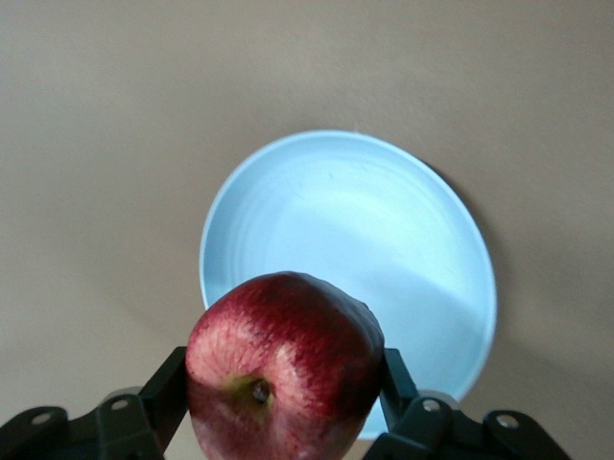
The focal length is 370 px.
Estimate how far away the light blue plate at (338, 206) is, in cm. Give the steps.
Physical span: about 18.5 cm
Opposite edges: (216, 194), (495, 300)
Span in pixels = sqrt((495 - 216)^2 + (300 - 194)^2) = 298 px
Distance = focal length * physical span / span in pixels = 370 * 18.5 / 298 = 23.0 cm
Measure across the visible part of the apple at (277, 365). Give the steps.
Physical span: about 6.8 cm
Opposite edges: (186, 365), (381, 365)
Span in pixels = 381 - 186 = 195 px
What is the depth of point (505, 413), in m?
0.103
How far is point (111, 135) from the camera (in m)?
0.333
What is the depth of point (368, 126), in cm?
23.4
